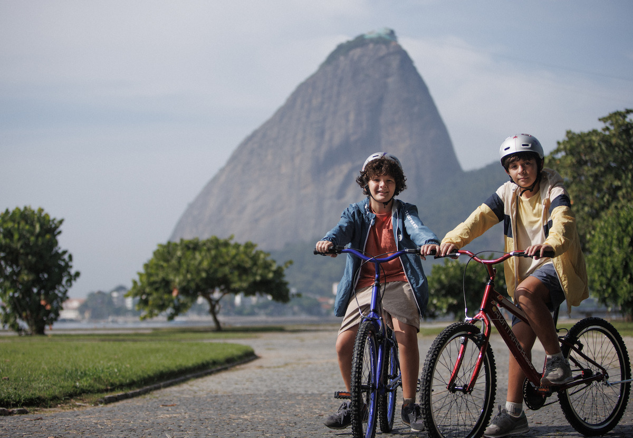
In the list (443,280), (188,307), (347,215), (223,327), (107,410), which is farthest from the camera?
(223,327)

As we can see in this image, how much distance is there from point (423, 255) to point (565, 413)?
60.8 inches

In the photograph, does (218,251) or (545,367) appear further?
(218,251)

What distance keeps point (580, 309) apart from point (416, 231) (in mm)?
67363

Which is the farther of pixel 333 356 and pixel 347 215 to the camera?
pixel 333 356

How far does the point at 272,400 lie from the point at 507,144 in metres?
3.69

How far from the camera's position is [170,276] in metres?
31.2

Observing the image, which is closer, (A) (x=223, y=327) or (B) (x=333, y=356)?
(B) (x=333, y=356)

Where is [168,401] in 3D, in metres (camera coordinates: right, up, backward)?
(-1.56, -1.92, -6.45)

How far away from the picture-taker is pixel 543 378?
400cm

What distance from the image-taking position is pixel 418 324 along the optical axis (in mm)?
4086

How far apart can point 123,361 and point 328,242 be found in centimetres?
623

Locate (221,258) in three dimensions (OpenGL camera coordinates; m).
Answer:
(-4.86, -2.03, -31.42)

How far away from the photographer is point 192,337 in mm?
23688

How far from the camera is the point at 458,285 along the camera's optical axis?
2412 cm

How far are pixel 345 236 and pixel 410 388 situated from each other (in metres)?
1.12

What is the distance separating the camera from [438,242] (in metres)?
3.91

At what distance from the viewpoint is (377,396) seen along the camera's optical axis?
3.76 meters

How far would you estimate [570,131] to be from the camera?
33.3 m

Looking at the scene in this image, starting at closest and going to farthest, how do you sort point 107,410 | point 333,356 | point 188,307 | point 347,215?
point 347,215 → point 107,410 → point 333,356 → point 188,307

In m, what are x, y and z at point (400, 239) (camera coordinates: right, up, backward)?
(0.58, -0.14, -4.23)

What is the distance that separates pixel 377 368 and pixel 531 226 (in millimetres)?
1449

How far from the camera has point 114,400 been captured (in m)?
6.53
